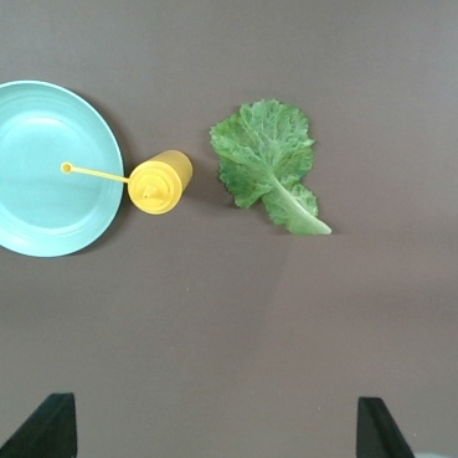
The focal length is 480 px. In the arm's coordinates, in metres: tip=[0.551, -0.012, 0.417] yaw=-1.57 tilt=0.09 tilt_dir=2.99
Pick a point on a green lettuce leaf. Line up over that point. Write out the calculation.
Green lettuce leaf: pixel (262, 143)
Where the gripper would land: (244, 210)
Gap right in the image ≈ 0.021 m
Gap up in the image ≈ 0.079 m
Image right, in the arm's axes = (cos(yaw), sin(yaw)) = (cos(-1.57), sin(-1.57)) = (0.001, -1.000)
Image up, in the arm's axes = (-sin(yaw), cos(yaw)) = (1.000, 0.001)
Move = gap right × image right + gap up × image up = 0.021 × (0.001, -1.000) + 0.079 × (1.000, 0.001) = (0.079, -0.021) m
New position = tip + move = (0.551, -0.012) + (0.079, -0.021) = (0.630, -0.033) m
Length of the move = √(0.079² + (-0.021)²) = 0.082 m
Lined up already (within 0.02 m)? 0.082 ≥ 0.02, so no
